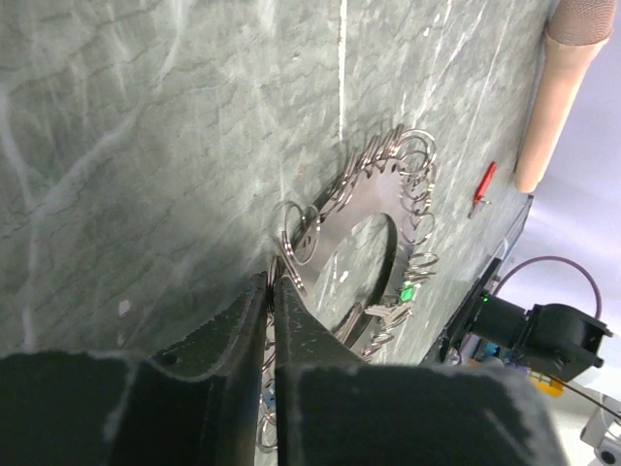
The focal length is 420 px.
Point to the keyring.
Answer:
[333, 218]

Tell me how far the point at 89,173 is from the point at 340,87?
9.6 centimetres

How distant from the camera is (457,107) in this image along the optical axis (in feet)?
0.876

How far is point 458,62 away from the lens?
0.786 feet

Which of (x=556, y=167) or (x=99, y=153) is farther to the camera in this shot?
(x=556, y=167)

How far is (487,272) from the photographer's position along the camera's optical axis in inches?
25.28

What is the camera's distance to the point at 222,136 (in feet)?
0.377

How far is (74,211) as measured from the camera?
87mm

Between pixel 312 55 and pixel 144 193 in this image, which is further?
pixel 312 55

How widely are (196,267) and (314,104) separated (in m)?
0.068

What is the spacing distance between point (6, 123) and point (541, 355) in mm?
599

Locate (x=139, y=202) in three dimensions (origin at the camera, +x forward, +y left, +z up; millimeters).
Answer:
(100, 42, 7)

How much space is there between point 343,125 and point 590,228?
0.745 metres

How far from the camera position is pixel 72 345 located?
9.9cm

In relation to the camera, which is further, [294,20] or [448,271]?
[448,271]

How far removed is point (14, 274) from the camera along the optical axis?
0.081 meters

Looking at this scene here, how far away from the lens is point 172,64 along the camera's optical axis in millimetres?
94

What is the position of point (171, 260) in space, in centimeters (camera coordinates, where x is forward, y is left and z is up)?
(11.6, 3.9, -0.8)
